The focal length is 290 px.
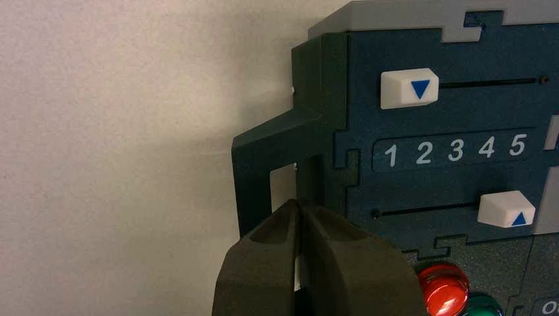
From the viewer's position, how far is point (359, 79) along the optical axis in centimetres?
11.0

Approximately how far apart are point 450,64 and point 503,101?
0.03 metres

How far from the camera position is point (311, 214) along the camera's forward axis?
11.2 centimetres

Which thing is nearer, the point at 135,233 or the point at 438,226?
the point at 438,226

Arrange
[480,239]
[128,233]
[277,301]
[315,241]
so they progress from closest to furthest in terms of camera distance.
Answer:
[277,301]
[315,241]
[480,239]
[128,233]

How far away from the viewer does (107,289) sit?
0.21 meters

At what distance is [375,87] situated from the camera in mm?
111

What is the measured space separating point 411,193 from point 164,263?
17.6cm

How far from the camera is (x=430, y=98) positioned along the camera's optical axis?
0.11 m

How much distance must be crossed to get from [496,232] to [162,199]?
19.6 centimetres

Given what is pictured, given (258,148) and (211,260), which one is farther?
(211,260)

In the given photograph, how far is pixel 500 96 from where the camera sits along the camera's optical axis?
0.389 ft

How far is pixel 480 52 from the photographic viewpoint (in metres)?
0.11

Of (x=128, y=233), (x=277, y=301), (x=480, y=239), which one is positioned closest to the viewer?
(x=277, y=301)

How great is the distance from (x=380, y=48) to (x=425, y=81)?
21 millimetres

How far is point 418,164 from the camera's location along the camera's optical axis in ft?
0.41

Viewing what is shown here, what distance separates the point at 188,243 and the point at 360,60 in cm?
16.9

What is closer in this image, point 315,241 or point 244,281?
point 244,281

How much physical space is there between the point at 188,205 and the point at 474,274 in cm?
17.5

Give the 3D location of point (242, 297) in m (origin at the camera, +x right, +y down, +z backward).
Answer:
(-0.009, 0.033, -0.069)

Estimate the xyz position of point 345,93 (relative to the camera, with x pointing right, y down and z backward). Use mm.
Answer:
(26, -26, -111)

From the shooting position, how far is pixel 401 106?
0.11m

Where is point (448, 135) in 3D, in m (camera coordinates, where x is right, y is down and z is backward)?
(0.073, -0.010, -0.122)
